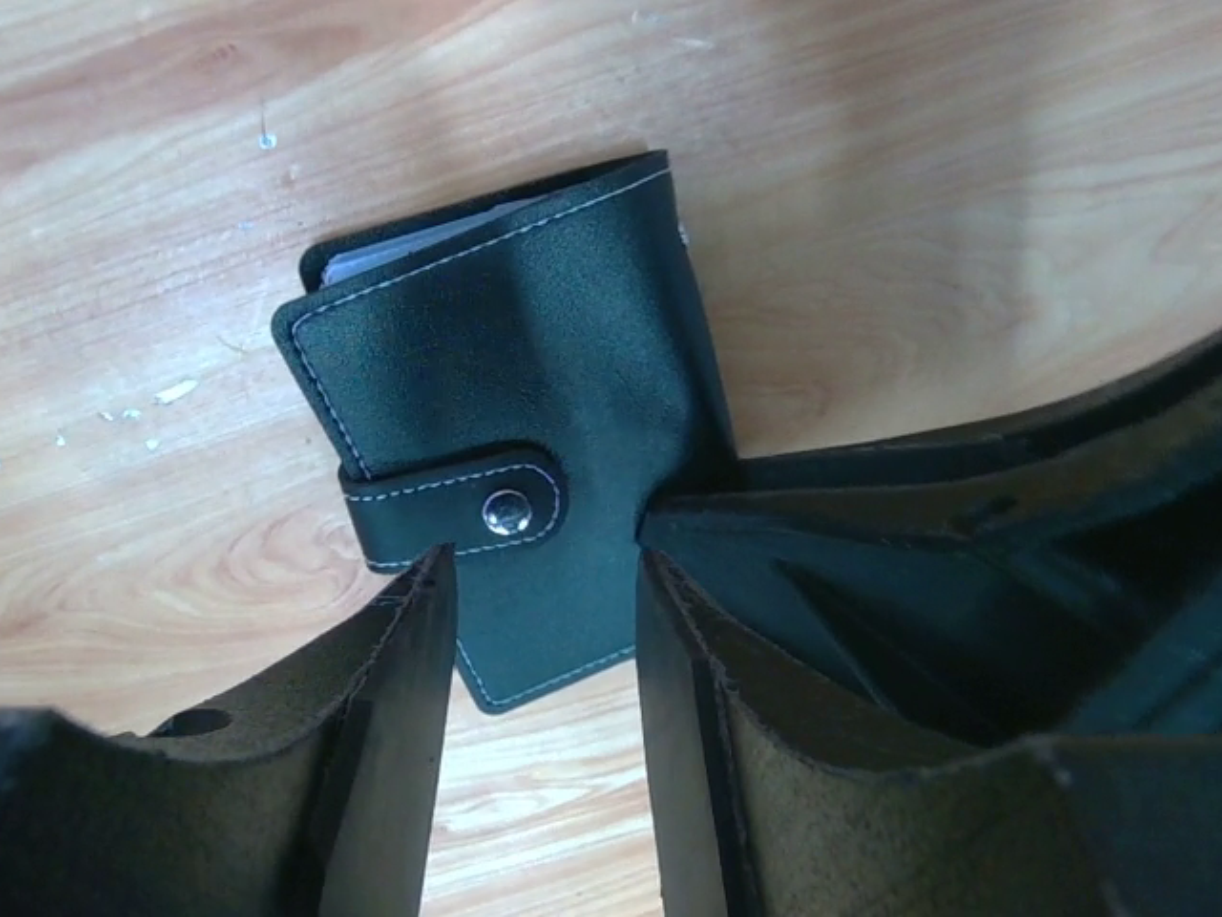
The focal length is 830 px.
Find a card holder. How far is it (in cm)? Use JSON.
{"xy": [499, 362], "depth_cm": 15.6}
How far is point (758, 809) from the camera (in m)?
0.061
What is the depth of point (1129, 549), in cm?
9.1
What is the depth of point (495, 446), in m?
0.163
